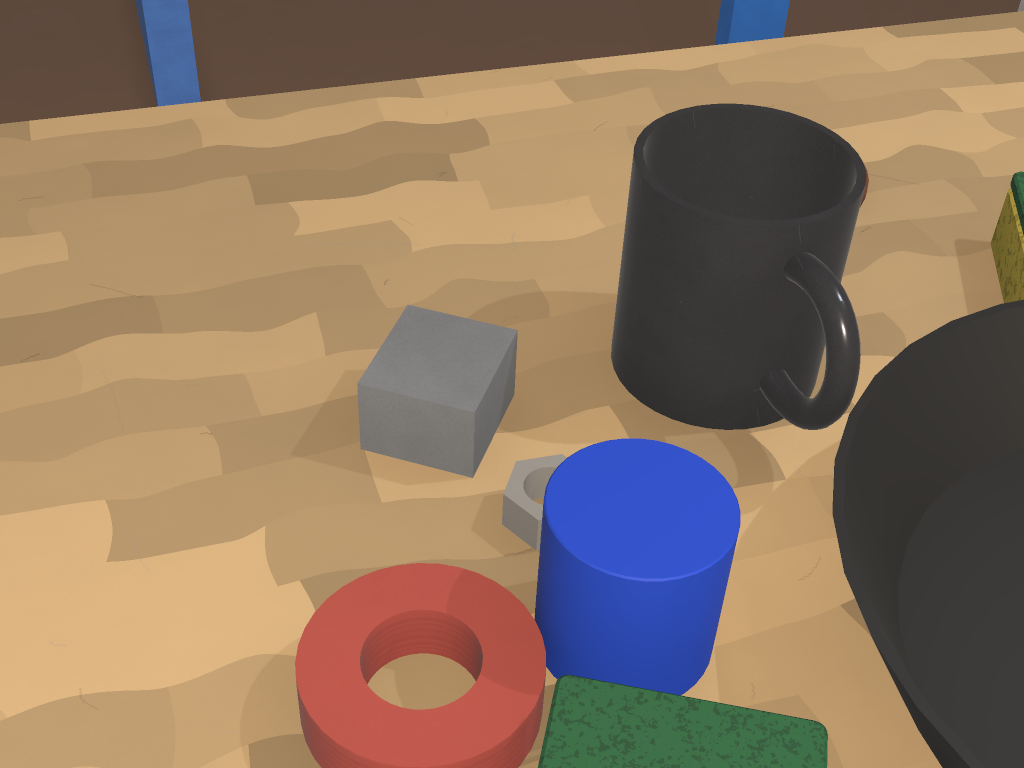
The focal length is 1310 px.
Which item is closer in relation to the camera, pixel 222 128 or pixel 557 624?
pixel 557 624

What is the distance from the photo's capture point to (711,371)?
42.5cm

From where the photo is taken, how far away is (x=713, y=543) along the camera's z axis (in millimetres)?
330

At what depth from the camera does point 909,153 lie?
1.913 feet

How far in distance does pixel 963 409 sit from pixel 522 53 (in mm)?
2209

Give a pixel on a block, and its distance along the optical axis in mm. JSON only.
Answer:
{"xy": [437, 390], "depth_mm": 407}

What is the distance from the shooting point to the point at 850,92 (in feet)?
2.047

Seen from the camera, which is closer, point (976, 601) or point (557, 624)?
point (557, 624)

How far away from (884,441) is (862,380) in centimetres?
7.5

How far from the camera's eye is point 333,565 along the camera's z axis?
0.389 metres

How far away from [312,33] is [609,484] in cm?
236.2

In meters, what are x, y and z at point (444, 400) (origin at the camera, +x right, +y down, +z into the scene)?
(-0.021, 0.005, 0.404)

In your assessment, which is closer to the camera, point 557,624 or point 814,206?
point 557,624

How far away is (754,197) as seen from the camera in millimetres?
461

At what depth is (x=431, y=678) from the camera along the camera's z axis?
36.0cm

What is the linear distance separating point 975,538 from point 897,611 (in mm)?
44

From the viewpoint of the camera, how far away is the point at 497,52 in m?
2.528

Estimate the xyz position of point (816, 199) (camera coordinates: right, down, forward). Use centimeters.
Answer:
(10.3, -6.2, 44.4)
